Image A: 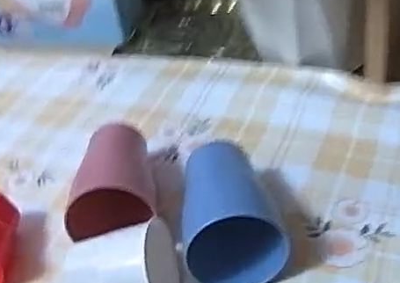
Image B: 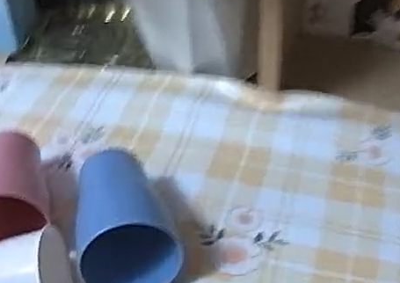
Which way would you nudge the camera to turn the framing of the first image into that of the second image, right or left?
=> Right
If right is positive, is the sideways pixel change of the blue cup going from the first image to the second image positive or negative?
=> Negative
